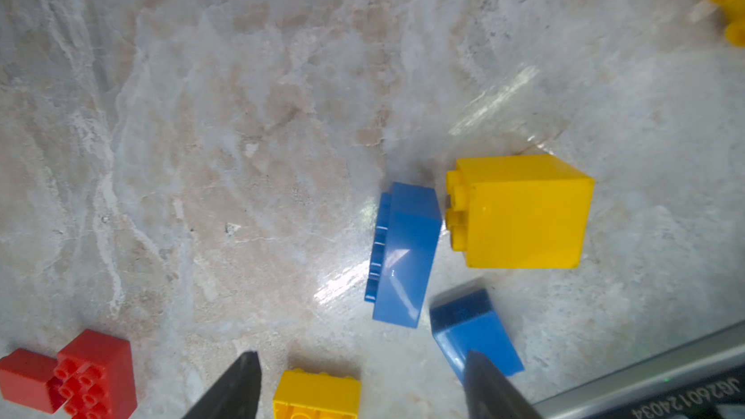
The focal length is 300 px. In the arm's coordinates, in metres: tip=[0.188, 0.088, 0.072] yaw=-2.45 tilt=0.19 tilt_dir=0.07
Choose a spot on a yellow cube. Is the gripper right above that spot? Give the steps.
Yellow cube: at (522, 212)
Where the gripper would land: (371, 299)
Offset right in the image ~ 0.052 m
Offset up in the image ~ 0.039 m
Image right, in the arm's axes = (cos(yaw), sin(yaw)) = (cos(-2.45), sin(-2.45)) = (-0.770, -0.638)
Image up, in the arm's axes = (-sin(yaw), cos(yaw)) = (0.638, -0.770)
Move = offset right * image right + offset up * image up = 0.052 * (-0.770, -0.638) + 0.039 * (0.638, -0.770) = (-0.015, -0.063) m
New position = tip + move = (0.188, 0.088) + (-0.015, -0.063) = (0.173, 0.025) m
Length of the move = sqrt((-0.015)**2 + (-0.063)**2) = 0.065 m
Lined up (within 0.02 m)? 0.065 >= 0.02, so no
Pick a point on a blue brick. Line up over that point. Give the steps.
Blue brick: at (401, 254)
Where the gripper would land: (371, 299)
Offset right in the image ~ 0.011 m
Offset up in the image ~ 0.021 m
Image right, in the arm's axes = (cos(yaw), sin(yaw)) = (cos(-2.45), sin(-2.45)) = (-0.770, -0.638)
Image up, in the arm's axes = (-sin(yaw), cos(yaw)) = (0.638, -0.770)
Move = offset right * image right + offset up * image up = 0.011 * (-0.770, -0.638) + 0.021 * (0.638, -0.770) = (0.005, -0.023) m
New position = tip + move = (0.188, 0.088) + (0.005, -0.023) = (0.193, 0.065) m
Length of the move = sqrt(0.005**2 + (-0.023)**2) = 0.024 m
Lined up before moving (within 0.02 m)? 0.024 >= 0.02, so no
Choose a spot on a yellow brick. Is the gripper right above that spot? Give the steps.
Yellow brick: at (315, 410)
Where the gripper would land: (371, 299)
Offset right in the image ~ -0.034 m
Offset up in the image ~ -0.090 m
Image right, in the arm's axes = (cos(yaw), sin(yaw)) = (cos(-2.45), sin(-2.45)) = (-0.770, -0.638)
Image up, in the arm's axes = (-sin(yaw), cos(yaw)) = (0.638, -0.770)
Move = offset right * image right + offset up * image up = -0.034 * (-0.770, -0.638) + (-0.090) * (0.638, -0.770) = (-0.031, 0.091) m
New position = tip + move = (0.188, 0.088) + (-0.031, 0.091) = (0.157, 0.179) m
Length of the move = sqrt((-0.031)**2 + 0.091**2) = 0.096 m
Lined up (within 0.02 m)? 0.096 >= 0.02, so no
